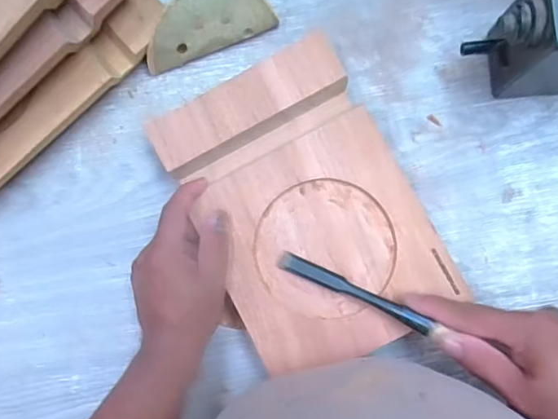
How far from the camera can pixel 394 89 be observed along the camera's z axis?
0.46 m

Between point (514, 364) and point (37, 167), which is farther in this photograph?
point (37, 167)

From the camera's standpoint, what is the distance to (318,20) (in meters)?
0.46

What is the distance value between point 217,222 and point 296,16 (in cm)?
20.9

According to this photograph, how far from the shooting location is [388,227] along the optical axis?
41.0 cm

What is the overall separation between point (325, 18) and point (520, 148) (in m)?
0.20

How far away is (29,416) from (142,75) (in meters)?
0.33

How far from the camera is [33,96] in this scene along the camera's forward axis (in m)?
0.42

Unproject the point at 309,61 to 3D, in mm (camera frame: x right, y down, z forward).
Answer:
(24, -123, 423)

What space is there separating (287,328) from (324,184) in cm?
12.2

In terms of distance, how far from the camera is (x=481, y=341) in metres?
0.34

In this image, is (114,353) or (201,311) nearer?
(201,311)

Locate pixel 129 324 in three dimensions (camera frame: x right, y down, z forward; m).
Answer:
(-0.137, 0.105, 0.441)

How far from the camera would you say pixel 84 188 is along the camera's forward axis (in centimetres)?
45.2

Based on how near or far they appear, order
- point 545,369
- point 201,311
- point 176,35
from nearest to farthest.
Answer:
point 545,369
point 201,311
point 176,35

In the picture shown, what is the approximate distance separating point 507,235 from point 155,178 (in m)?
0.31

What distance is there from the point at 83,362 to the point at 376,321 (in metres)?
0.26

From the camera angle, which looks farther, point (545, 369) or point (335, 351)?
point (335, 351)

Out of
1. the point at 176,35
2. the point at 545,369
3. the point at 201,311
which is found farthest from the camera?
the point at 176,35

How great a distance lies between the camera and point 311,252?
41.4 cm

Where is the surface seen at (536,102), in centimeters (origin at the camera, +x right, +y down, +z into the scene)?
(21.9, -9.1, 45.2)

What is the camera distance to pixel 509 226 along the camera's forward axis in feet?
1.45

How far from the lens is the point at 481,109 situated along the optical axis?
0.45 metres
